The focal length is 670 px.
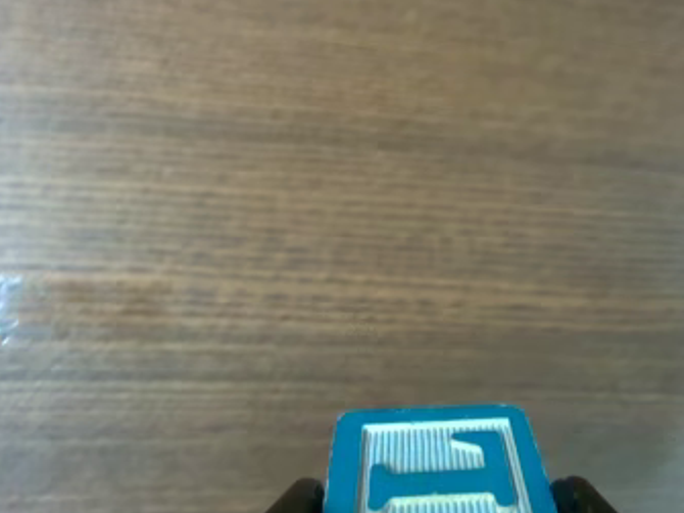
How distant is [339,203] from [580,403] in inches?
3.80

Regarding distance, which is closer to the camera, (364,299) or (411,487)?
(411,487)

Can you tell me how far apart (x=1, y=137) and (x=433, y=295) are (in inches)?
4.91

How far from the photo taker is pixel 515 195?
0.653 feet

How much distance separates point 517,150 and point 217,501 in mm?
135

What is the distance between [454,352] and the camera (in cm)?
19.6

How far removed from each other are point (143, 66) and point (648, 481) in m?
0.196

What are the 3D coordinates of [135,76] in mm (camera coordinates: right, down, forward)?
(-55, -49, 194)

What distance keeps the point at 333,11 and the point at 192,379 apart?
4.44 inches

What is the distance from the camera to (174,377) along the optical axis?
7.54 inches

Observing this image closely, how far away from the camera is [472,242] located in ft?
0.649

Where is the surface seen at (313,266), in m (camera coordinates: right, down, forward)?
(-0.007, 0.003, 0.195)

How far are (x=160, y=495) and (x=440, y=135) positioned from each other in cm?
13.0

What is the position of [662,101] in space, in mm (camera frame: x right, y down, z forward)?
(104, -51, 203)

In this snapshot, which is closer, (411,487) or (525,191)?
(411,487)

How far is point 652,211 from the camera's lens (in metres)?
0.201

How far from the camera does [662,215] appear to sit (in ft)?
0.661

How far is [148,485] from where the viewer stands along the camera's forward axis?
0.190 metres

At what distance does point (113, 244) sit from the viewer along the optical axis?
19.2 cm

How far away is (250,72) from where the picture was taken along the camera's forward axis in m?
0.196
